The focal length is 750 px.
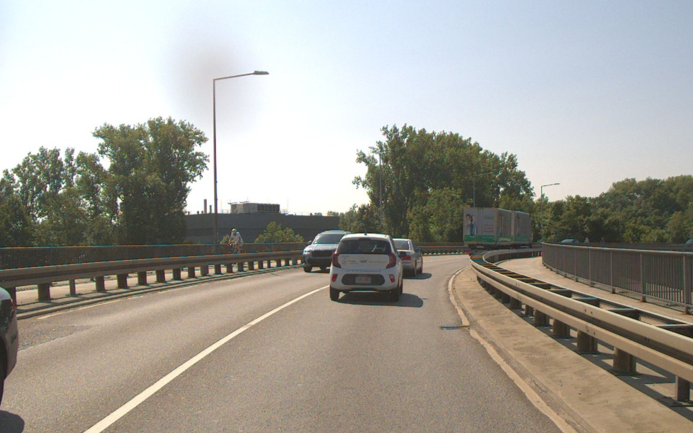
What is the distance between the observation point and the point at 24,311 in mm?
6152

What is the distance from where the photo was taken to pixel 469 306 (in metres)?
14.9

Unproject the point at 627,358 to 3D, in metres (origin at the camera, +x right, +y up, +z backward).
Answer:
(2.80, -1.34, -7.45)

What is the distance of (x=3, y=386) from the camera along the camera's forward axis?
594 cm

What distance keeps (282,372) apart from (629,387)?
11.2ft

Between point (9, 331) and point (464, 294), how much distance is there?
13196 mm

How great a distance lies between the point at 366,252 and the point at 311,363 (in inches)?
317

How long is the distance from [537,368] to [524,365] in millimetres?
419

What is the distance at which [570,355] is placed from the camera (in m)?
8.47

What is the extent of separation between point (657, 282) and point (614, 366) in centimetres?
749

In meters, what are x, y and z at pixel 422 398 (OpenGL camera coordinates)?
(0.68, -1.55, -6.69)

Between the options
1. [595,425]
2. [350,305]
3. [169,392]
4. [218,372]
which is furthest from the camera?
[350,305]

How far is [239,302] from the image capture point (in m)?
15.7

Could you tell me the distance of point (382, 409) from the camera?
6.35m

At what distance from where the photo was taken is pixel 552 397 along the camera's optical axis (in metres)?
6.77

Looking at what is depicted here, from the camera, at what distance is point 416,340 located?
10439mm

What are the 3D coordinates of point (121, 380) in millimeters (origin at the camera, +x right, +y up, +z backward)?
(-2204, -1532, -7366)

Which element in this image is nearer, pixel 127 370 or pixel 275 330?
pixel 127 370

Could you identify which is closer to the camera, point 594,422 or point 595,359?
point 594,422

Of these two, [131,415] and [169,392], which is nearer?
[131,415]

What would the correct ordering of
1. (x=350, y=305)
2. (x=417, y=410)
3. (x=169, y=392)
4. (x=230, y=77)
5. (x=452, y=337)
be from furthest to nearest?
(x=230, y=77) > (x=350, y=305) > (x=452, y=337) > (x=169, y=392) > (x=417, y=410)

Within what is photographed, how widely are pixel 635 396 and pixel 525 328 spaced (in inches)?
178

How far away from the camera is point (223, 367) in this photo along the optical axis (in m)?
8.17
